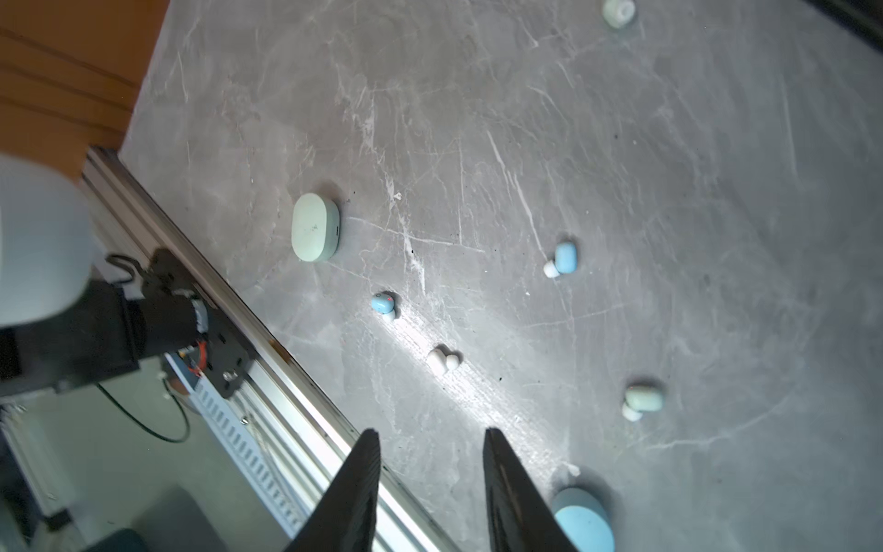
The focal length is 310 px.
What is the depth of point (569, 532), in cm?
21.3
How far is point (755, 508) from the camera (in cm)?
19.7
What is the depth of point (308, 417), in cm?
32.7
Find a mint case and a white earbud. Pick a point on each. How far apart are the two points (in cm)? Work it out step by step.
Mint case: pixel (315, 227), depth ≈ 28.1 cm
White earbud: pixel (442, 360), depth ≈ 25.8 cm
Offset in the image plane ≈ 15.6 cm
Depth offset = 28.1 − 25.8 = 2.3 cm
Total distance = √(offset in the image plane² + depth offset²) = √(15.6² + 2.3²) = 15.8 cm
